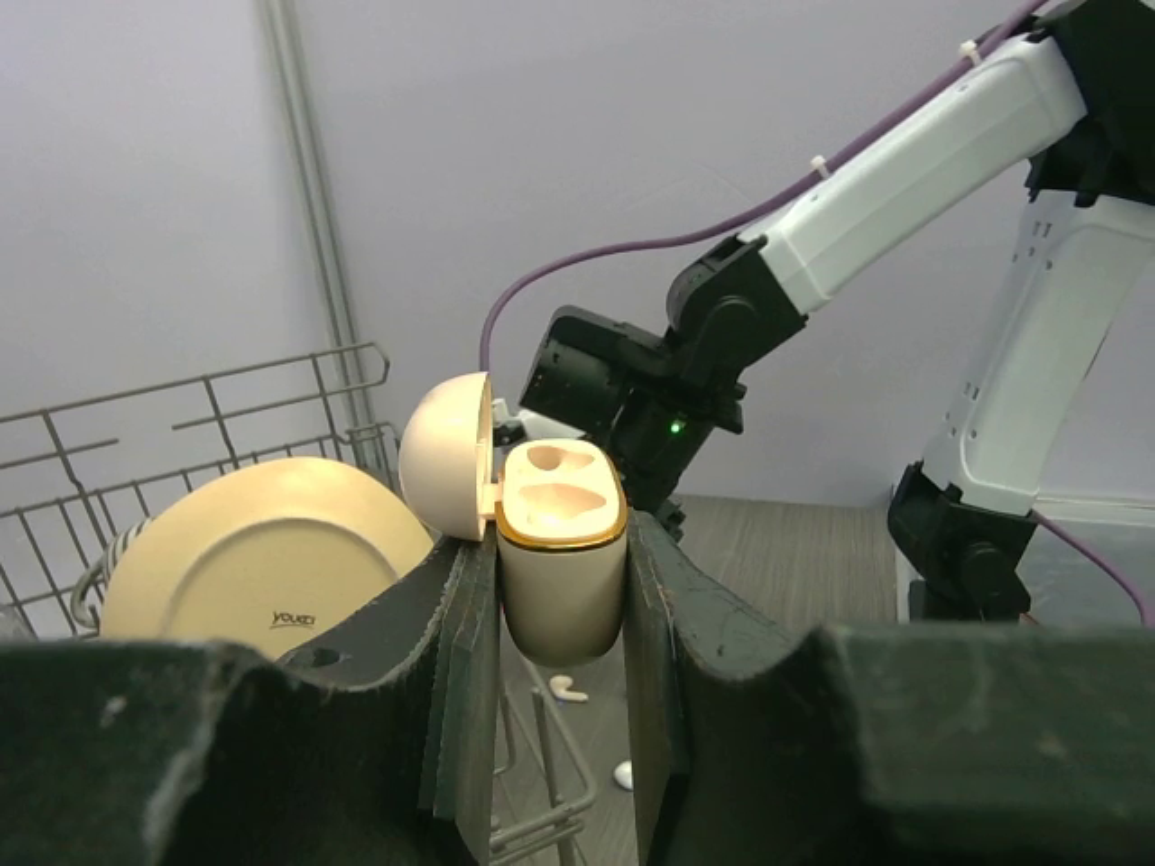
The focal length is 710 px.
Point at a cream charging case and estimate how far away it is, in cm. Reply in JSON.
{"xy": [554, 504], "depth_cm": 12.2}
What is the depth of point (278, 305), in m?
0.905
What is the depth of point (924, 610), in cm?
51.0
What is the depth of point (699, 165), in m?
0.760
